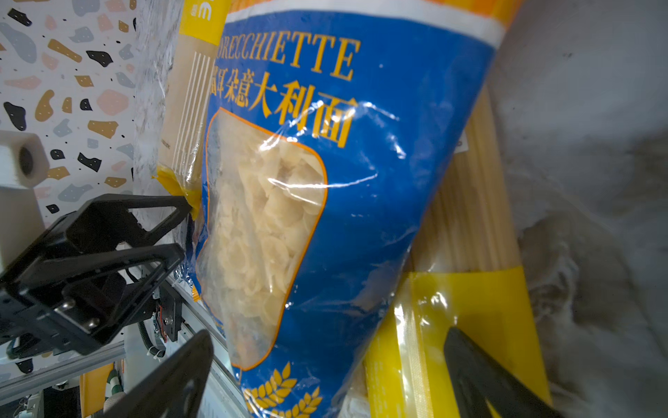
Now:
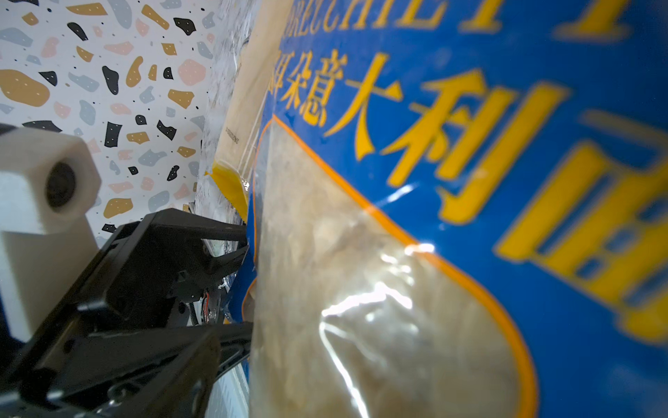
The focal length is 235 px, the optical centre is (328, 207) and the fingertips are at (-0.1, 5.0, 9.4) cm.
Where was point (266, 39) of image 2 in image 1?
[190, 63]
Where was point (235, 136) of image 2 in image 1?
[168, 144]
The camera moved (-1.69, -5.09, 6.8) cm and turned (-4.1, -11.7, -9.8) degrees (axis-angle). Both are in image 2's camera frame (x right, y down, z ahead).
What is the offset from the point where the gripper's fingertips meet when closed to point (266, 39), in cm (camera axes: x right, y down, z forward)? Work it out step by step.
Match in image 1: (190, 63)
Lens distortion: small
Without the rotation = (190, 63) rotated by (4.1, 11.7, 9.8) degrees = (269, 35)
Disparity in y = 35 - 39 = -4 px, too small to triangulate
Depth by eye ~ 16.0 cm
Right of the camera ~ -4.2 cm
Down from the camera ~ -10.7 cm
Offset = (right, down, depth) - fingertips = (-4.2, -10.7, 16.0) - (-0.1, 5.0, 9.4) = (-4.1, -15.7, 6.6) cm
Would closing now pinch that exact spot? no
